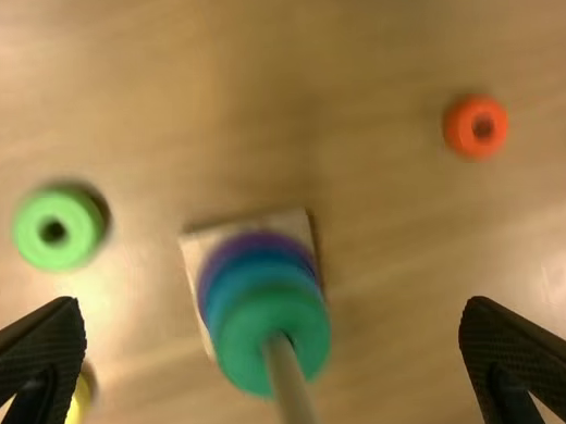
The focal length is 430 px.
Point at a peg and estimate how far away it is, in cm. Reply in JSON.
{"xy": [292, 391], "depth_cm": 16.3}
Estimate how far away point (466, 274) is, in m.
0.32
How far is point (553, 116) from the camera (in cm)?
31.5
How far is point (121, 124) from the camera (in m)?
0.27
